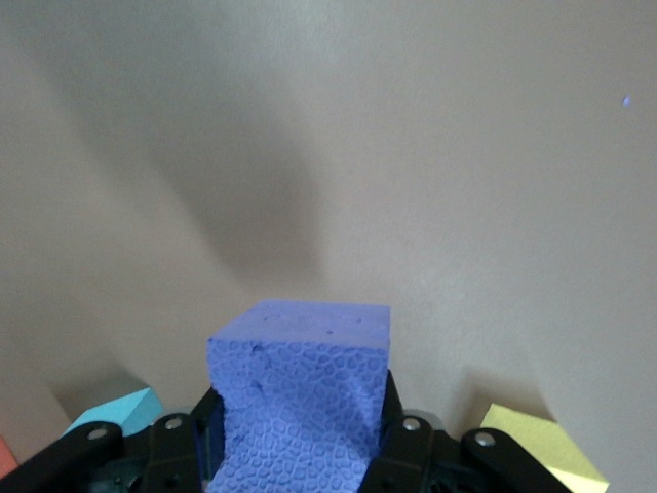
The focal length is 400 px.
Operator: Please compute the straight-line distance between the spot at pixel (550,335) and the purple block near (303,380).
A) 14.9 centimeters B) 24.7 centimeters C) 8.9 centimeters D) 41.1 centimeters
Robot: B) 24.7 centimeters
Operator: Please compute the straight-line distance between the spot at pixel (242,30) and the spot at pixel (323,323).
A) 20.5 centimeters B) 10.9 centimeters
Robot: A) 20.5 centimeters
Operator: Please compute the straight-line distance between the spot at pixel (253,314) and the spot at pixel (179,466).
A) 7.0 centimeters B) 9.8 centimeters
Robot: A) 7.0 centimeters
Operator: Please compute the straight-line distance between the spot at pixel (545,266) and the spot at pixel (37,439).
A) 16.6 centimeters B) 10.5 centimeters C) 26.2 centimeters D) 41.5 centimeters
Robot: D) 41.5 centimeters
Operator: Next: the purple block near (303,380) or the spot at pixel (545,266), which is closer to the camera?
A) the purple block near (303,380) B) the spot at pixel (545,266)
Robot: A) the purple block near (303,380)
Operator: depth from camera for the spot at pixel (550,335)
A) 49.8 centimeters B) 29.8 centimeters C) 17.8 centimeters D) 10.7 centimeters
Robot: B) 29.8 centimeters
